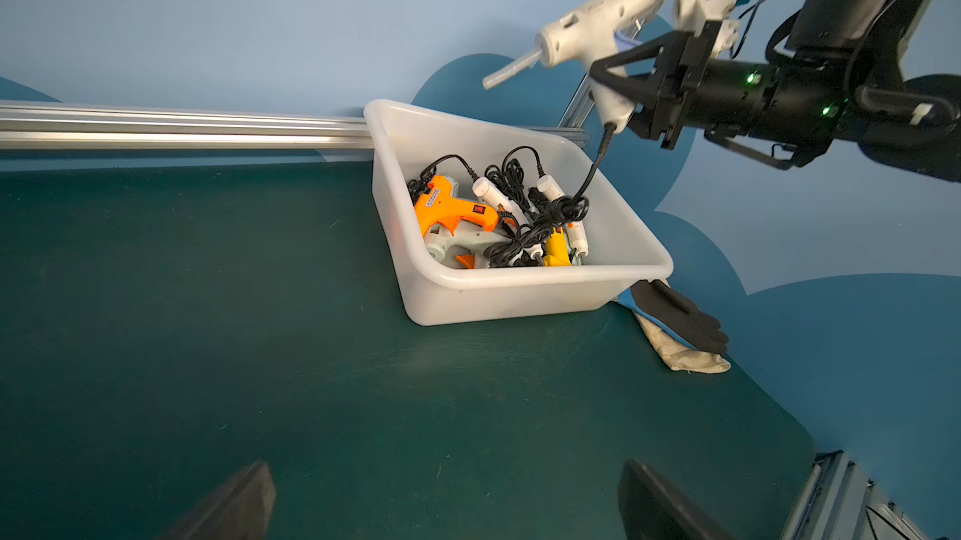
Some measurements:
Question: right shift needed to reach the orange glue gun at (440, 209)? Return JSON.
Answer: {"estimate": false}

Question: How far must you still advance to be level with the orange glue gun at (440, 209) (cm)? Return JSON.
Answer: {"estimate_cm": 37.0}

